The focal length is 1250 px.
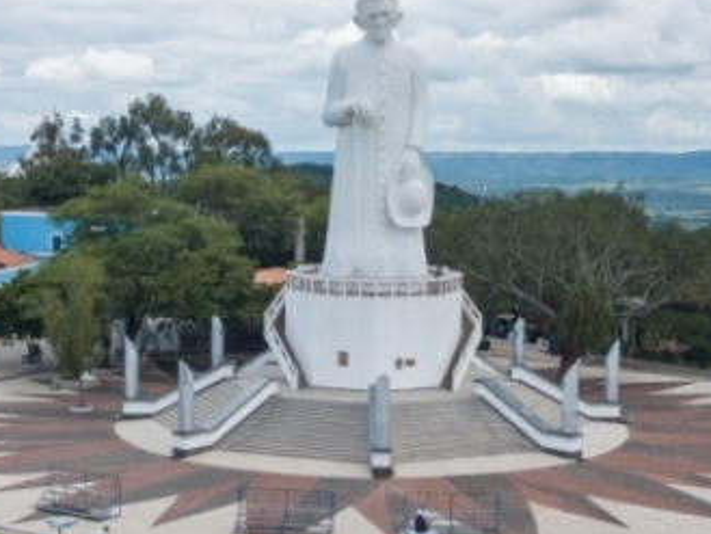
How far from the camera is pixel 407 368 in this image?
4676 centimetres

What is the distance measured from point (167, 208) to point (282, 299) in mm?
23317

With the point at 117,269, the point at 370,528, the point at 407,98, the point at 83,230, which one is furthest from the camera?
the point at 83,230

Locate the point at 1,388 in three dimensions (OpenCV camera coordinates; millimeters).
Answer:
(-15234, 5215, 53846)

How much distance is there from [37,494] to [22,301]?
23.1 metres

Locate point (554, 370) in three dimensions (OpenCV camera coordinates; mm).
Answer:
(9337, 4873, 58186)

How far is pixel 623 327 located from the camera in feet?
212

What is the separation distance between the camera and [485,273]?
6543cm

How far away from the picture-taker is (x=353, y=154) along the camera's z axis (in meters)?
48.0

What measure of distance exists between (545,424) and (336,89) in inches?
609

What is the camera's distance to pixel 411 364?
46.8 metres

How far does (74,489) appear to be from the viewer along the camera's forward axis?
35.7 metres

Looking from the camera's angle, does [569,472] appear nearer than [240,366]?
Yes

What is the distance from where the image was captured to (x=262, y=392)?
45.1 metres

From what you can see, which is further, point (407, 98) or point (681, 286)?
point (681, 286)

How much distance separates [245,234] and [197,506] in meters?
46.0

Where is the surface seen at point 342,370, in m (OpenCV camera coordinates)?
(-0.48, 3.90, 46.72)

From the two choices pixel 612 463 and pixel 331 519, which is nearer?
pixel 331 519

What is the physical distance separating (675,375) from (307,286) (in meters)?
20.6

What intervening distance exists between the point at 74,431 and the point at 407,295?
13.0m

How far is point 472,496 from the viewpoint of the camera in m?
36.0

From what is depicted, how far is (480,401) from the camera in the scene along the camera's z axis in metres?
45.5

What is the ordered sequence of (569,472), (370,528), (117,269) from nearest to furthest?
(370,528)
(569,472)
(117,269)
